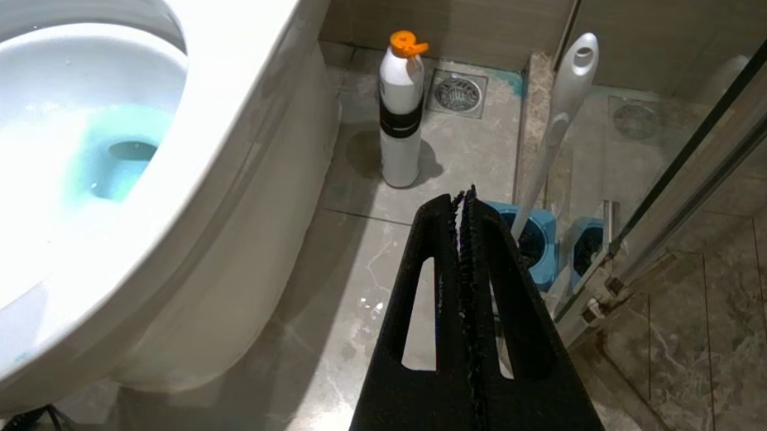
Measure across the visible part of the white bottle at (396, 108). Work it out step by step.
Actual size ≈ 5.7 cm
Edges: (380, 107), (422, 110)
Apparent size = √((422 − 380)² + (110 − 107)²) = 42 px
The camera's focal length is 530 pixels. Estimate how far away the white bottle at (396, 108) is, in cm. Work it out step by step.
Depth = focal length × actual size / apparent size = 530 × 5.7 / 42 = 71.9 cm
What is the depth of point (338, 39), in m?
1.01
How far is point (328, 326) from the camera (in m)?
0.75
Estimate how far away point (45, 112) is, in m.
0.56
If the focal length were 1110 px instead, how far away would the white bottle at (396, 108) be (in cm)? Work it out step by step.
Depth = focal length × actual size / apparent size = 1110 × 5.7 / 42 = 150.6 cm
